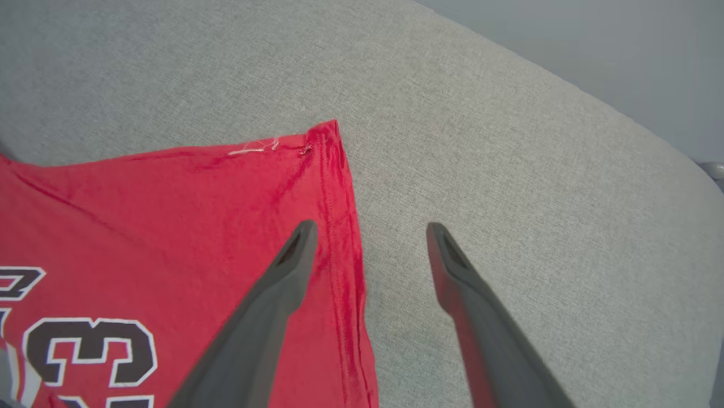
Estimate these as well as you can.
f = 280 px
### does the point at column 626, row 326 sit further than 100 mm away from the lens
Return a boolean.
true

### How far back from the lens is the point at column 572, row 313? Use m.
The point at column 572, row 313 sits about 0.221 m away.

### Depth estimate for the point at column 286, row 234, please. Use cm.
Estimated at 20.8 cm.

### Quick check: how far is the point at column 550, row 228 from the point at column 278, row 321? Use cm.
Looks like 24.4 cm.

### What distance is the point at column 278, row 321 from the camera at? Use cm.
It's roughly 7.3 cm from the lens.

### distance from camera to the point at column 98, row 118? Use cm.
Somewhere near 21.8 cm.

